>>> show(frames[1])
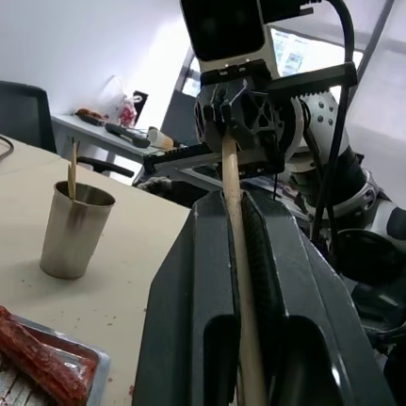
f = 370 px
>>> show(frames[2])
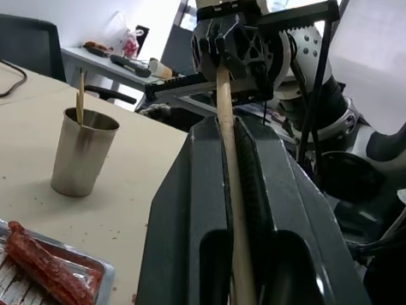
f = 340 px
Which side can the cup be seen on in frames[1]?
left
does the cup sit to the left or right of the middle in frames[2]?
left
